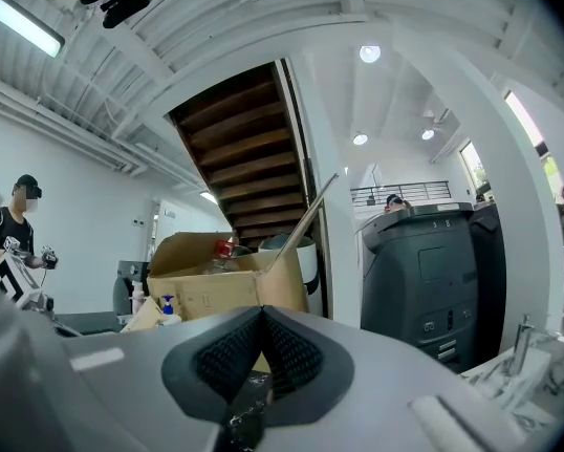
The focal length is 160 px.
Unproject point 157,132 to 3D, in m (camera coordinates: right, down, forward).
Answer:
(-1.446, -1.136, 1.401)

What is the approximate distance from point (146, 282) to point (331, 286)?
3.777 feet

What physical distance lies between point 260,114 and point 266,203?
112.8 cm

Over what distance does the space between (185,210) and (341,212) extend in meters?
3.360

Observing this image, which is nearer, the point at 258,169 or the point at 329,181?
the point at 329,181

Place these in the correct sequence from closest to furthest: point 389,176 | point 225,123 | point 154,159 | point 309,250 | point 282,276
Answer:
point 282,276 < point 309,250 < point 225,123 < point 154,159 < point 389,176

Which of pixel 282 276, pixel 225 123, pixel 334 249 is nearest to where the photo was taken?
pixel 282 276

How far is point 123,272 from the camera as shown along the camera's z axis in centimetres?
88.6

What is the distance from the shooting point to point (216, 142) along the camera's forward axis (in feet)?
5.431

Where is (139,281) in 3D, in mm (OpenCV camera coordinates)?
(-944, 373, 786)

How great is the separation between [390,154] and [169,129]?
670.6cm

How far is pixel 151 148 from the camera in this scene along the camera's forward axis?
5.283ft

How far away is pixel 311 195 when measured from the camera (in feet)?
7.219

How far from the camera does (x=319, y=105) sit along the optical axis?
70.8cm

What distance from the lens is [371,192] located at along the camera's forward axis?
5.634 metres

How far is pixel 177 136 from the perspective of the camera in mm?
1556

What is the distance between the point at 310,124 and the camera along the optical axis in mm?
692

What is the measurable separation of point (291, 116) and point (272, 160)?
52.7 cm

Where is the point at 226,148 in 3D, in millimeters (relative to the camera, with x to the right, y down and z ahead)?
(-635, -926, 1701)

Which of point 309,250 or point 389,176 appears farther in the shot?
point 389,176

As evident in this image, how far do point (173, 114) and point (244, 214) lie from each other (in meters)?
1.654

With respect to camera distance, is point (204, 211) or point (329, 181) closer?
point (329, 181)

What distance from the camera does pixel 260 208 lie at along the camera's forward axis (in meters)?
2.206
